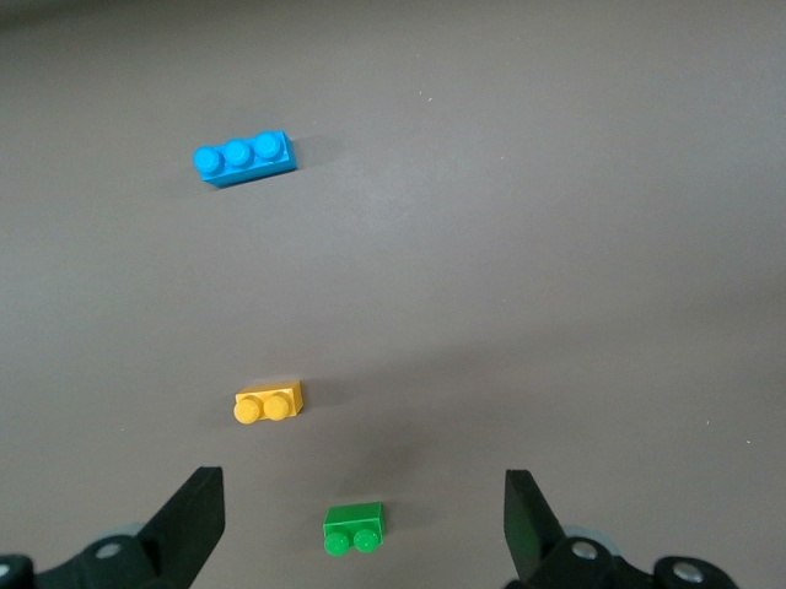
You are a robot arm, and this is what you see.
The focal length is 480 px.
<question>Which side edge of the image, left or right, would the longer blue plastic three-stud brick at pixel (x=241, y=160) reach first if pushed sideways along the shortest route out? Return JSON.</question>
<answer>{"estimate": "left"}</answer>
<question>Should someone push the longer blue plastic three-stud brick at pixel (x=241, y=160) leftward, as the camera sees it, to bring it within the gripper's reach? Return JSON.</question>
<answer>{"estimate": "no"}</answer>
